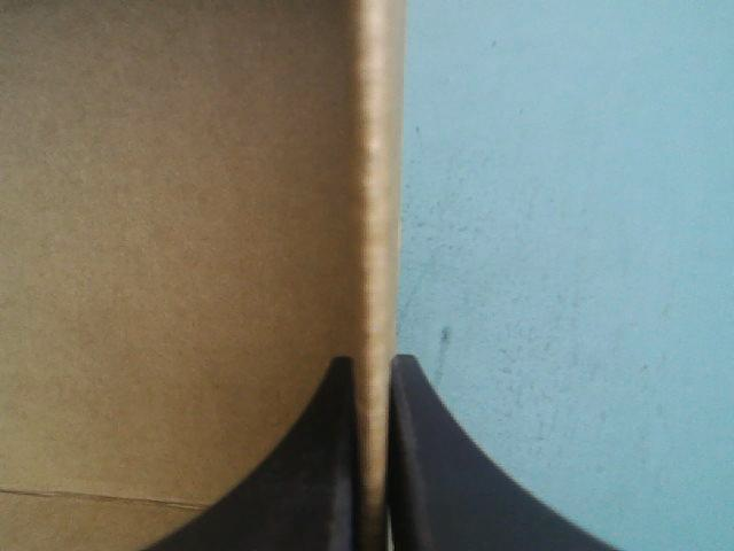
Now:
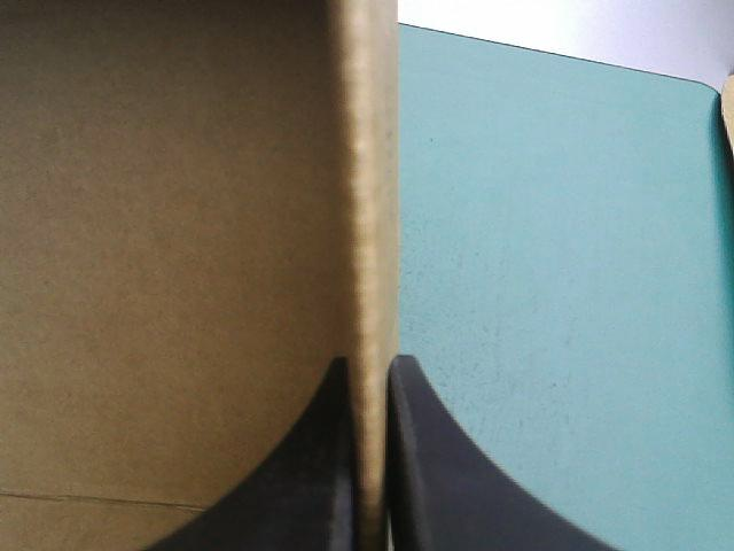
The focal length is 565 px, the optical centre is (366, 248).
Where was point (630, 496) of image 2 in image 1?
[732, 500]
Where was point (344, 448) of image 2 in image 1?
on the gripper
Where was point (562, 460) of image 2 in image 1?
[653, 460]
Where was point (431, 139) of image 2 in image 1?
[493, 44]
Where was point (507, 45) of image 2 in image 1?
out of view
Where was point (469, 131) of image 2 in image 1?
[544, 30]
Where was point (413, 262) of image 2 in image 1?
[469, 214]
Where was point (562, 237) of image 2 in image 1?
[664, 173]
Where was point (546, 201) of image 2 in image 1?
[644, 125]
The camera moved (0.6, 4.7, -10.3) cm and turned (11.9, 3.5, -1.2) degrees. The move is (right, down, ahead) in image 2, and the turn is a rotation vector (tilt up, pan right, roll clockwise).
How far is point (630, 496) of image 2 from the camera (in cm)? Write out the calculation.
In image 1: (732, 500)
Lens distortion: small
With the camera's turn undone = (732, 500) rotated by (-11.9, -3.5, 1.2) degrees = (720, 652)
Parallax in y = 652 - 496 = 156 px
Pixels from centre = 652 - 248 = 404 px
Depth = (focal length * move down - pixels from centre * move ahead) / parallax = (565 * 4.7 - 404 * (-10.3)) / 156 = (2655.5 - (-4161.2)) / 156 = 6816.7 / 156 = 43.7 cm
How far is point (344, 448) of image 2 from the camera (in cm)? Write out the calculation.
In image 1: it moves with the camera, so can't triangulate
Depth: about 8.3 cm
